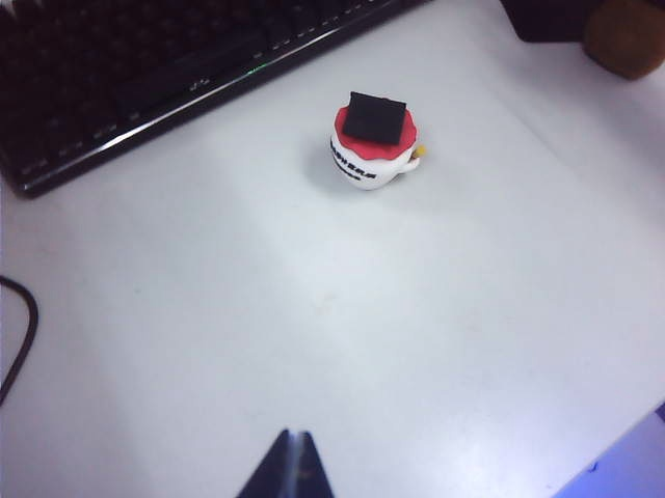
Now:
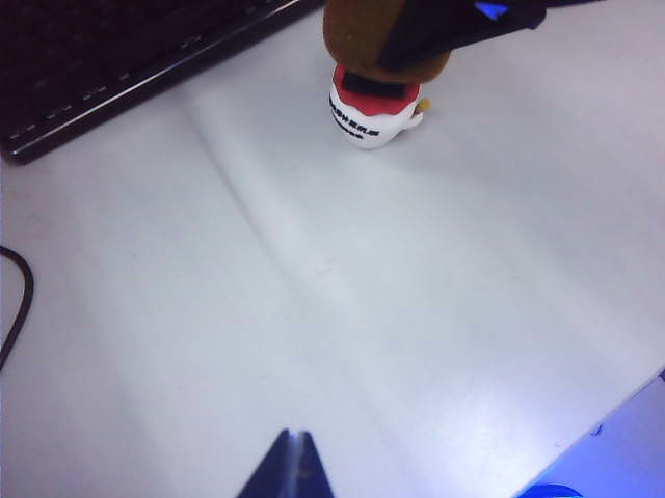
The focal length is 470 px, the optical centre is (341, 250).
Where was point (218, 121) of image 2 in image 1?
[223, 160]
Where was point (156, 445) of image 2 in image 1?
[152, 481]
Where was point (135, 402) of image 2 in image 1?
[133, 436]
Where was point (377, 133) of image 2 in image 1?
[374, 176]
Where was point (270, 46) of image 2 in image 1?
[275, 89]
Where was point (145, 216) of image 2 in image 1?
[150, 251]
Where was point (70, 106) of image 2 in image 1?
[80, 144]
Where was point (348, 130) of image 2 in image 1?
[347, 171]
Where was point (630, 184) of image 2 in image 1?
[618, 228]
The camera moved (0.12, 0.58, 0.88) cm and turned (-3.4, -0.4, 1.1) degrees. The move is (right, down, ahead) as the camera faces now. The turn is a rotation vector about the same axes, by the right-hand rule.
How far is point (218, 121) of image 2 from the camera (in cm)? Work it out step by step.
Match in image 1: (223, 160)
Lens distortion: small
With the camera's turn undone = (223, 160) rotated by (3.4, 0.4, -1.1) degrees = (223, 133)
Disparity in y = 133 − 121 = 12 px
Pixels from centre = 133 − 250 = -117 px
Depth = (focal length × move down − pixels from centre × move ahead) / disparity = (470 × 0.58 − (-117) × 0.88) / 12 = (272.6 − (-102.96)) / 12 = 375.56 / 12 = 31.3 cm
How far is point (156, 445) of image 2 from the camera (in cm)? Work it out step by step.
Match in image 1: (152, 481)
Lens distortion: small
With the camera's turn undone = (152, 481) rotated by (3.4, 0.4, -1.1) degrees = (165, 450)
Disparity in x = 165 − 156 = 9 px, too small to triangulate
Estimated depth ≈ 22.9 cm
